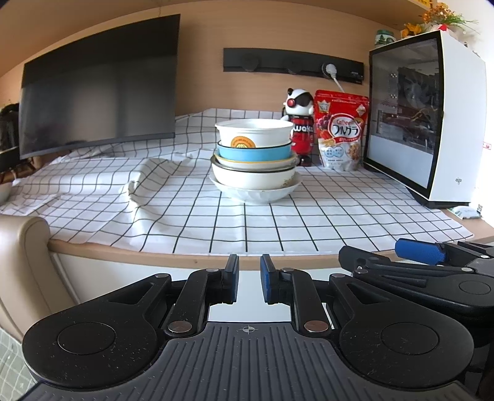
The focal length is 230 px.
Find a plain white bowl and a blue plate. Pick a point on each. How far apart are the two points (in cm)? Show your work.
Plain white bowl: at (251, 133), depth ≈ 36.2 cm
Blue plate: at (282, 152), depth ≈ 38.9 cm
Offset in the image plane ≈ 5.9 cm
Depth offset = 38.9 - 36.2 = 2.7 cm
Distance = √(offset in the image plane² + depth offset²) = √(5.9² + 2.7²) = 6.5 cm
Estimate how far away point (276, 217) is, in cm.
38.9
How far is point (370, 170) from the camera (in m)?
0.706
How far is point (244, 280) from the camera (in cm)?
28.9
